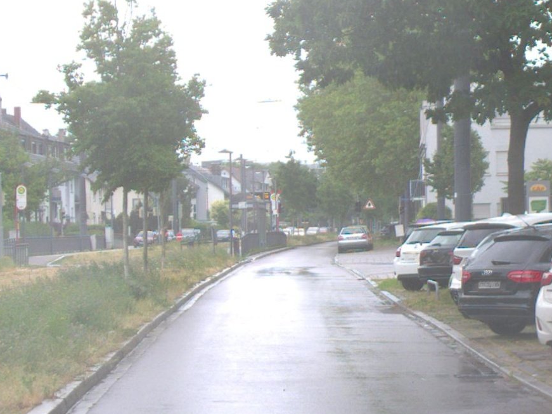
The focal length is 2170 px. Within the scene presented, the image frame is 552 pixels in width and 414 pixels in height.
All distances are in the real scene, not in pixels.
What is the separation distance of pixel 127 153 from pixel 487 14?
7.54 m

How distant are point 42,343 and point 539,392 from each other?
16.7 ft

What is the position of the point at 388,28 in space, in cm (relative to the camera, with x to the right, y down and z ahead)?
(216, -340, 4167)

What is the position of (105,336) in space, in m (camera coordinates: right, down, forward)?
(-1.91, 1.44, 24.25)

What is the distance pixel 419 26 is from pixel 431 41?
751 millimetres

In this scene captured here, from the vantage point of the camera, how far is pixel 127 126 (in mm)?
42341

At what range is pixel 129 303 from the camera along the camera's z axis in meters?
32.2

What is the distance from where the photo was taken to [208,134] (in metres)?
48.9

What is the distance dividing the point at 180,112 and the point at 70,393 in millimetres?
25305

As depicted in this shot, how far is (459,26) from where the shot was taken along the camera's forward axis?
39.7 meters

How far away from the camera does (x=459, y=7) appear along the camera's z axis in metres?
40.3

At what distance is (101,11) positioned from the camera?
42481 mm

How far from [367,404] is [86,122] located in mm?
24502

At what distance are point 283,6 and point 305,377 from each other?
71.0ft

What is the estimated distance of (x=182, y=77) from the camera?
138 feet

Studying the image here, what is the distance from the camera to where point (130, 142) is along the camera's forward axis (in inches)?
1656

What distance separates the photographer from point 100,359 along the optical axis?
22.2 m

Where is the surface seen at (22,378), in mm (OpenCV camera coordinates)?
(-2272, 1524, 19417)
